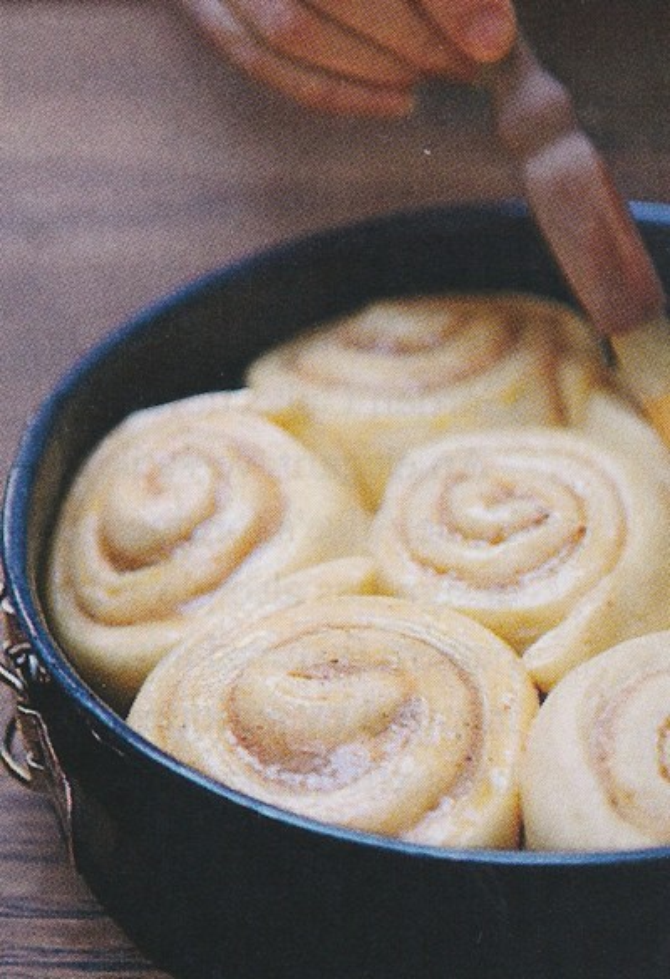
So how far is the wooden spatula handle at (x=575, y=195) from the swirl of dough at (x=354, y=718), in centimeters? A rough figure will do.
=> 16 cm
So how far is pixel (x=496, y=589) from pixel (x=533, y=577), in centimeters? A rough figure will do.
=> 1 cm
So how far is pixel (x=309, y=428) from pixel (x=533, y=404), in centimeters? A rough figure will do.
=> 6 cm
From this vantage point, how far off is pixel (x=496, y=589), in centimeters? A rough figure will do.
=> 54 cm or so.
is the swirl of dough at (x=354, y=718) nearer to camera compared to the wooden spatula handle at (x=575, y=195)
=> Yes.
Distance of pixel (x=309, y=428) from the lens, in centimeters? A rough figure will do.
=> It's 61 cm away.
